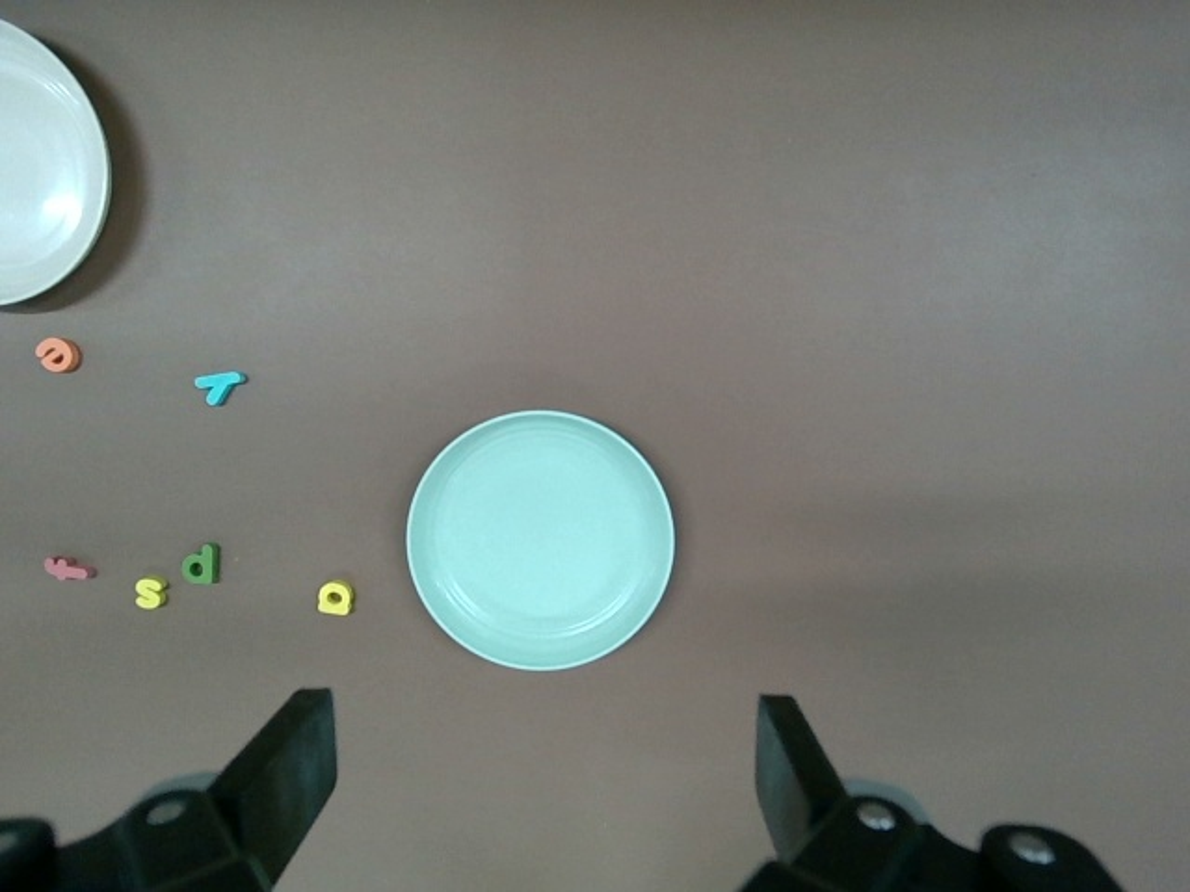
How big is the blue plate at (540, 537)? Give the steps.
Actual size ≈ 19.7 cm
Opposite edges: (408, 540), (674, 540)
Apparent size = 674 - 408 = 266 px
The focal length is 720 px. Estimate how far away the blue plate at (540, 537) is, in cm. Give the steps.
Distance = focal length · actual size / apparent size = 720 · 19.7 / 266 = 53.3 cm
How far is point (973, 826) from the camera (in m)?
0.59
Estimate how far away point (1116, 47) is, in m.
0.51
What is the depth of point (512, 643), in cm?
55.7
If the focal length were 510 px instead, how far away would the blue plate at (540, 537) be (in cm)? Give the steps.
Distance = focal length · actual size / apparent size = 510 · 19.7 / 266 = 37.8 cm
